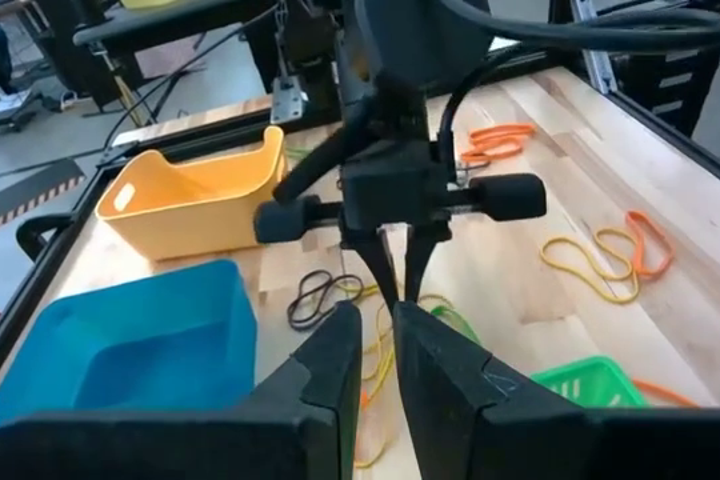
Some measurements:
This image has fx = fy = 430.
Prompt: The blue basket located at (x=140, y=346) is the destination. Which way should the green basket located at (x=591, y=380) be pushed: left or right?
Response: left

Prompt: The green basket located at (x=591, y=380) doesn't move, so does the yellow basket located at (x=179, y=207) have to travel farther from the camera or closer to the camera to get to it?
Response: closer

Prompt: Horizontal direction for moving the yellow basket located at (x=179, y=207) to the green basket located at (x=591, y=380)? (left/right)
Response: right

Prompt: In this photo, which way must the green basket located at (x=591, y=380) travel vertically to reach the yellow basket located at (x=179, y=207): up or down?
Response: up

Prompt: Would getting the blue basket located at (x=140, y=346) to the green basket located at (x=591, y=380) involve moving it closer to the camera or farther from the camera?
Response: closer

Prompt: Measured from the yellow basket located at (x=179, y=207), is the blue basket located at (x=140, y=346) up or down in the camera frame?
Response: down

